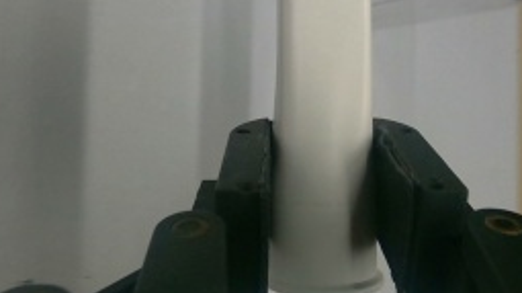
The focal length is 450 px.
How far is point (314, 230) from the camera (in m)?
0.087
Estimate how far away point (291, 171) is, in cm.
8.9
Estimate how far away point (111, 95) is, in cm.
15.2
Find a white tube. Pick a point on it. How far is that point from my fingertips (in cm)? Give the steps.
Where the fingertips would meet: pixel (314, 156), depth ≈ 11.2 cm
White tube: pixel (322, 39), depth ≈ 8.8 cm
Ahead = object depth - fingertip depth = 8.8 - 11.2 = -2.4 cm
Right of the fingertips ≈ 0.0 cm
Down from the fingertips ≈ -2.4 cm
Distance = √(ahead² + right² + down²) = √((-2.4)² + 0.0² + (-2.4)²) = 3.4 cm
